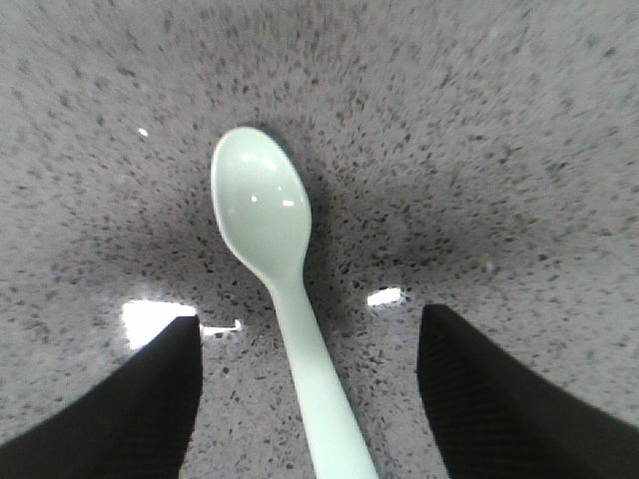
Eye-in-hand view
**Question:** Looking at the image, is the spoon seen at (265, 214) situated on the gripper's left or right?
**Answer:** left

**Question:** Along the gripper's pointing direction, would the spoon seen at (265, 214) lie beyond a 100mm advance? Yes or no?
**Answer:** no

